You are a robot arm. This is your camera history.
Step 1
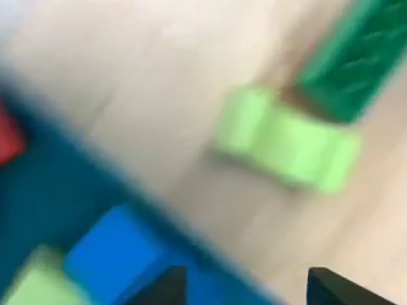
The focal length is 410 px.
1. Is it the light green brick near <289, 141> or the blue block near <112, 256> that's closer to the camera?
The blue block.
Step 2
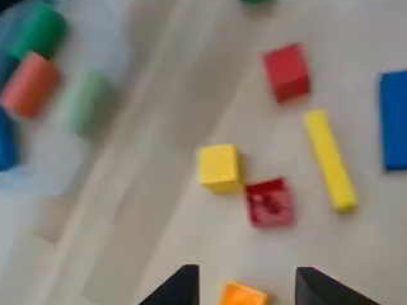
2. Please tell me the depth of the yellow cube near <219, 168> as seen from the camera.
It's about 31.4 cm away.
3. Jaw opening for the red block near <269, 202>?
Probably around 3.3 cm.
